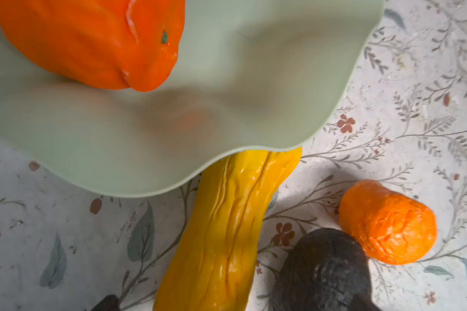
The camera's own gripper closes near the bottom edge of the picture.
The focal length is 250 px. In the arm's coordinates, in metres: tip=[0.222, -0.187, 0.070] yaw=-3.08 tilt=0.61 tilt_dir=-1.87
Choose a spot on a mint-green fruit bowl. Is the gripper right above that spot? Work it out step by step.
Mint-green fruit bowl: at (283, 13)
Going straight down, the gripper lands at: (222, 292)
Gap right in the picture ≈ 0.042 m
Gap up in the picture ≈ 0.142 m
Picture right, in the arm's axes = (cos(yaw), sin(yaw)) = (cos(-3.08), sin(-3.08)) = (-0.998, -0.062)
Picture up, in the arm's axes = (-sin(yaw), cos(yaw)) = (0.062, -0.998)
Move = gap right * picture right + gap up * picture up = 0.042 * (-0.998, -0.062) + 0.142 * (0.062, -0.998) = (-0.033, -0.144) m
New position = tip + move = (0.222, -0.187) + (-0.033, -0.144) = (0.189, -0.331) m
Length of the move = sqrt((-0.033)^2 + (-0.144)^2) = 0.148 m
Lined up (within 0.02 m)? 0.148 >= 0.02, so no
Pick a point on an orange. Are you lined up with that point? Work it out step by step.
Orange: at (391, 224)
Going straight down, the gripper lands at: (222, 292)
Gap right in the picture ≈ 0.097 m
Gap up in the picture ≈ 0.024 m
Picture right, in the arm's axes = (cos(yaw), sin(yaw)) = (cos(-3.08), sin(-3.08)) = (-0.998, -0.062)
Picture up, in the arm's axes = (-sin(yaw), cos(yaw)) = (0.062, -0.998)
Move = gap right * picture right + gap up * picture up = 0.097 * (-0.998, -0.062) + 0.024 * (0.062, -0.998) = (-0.095, -0.030) m
New position = tip + move = (0.222, -0.187) + (-0.095, -0.030) = (0.127, -0.217) m
Length of the move = sqrt((-0.095)^2 + (-0.030)^2) = 0.100 m
Lined up (within 0.02 m)? 0.100 >= 0.02, so no
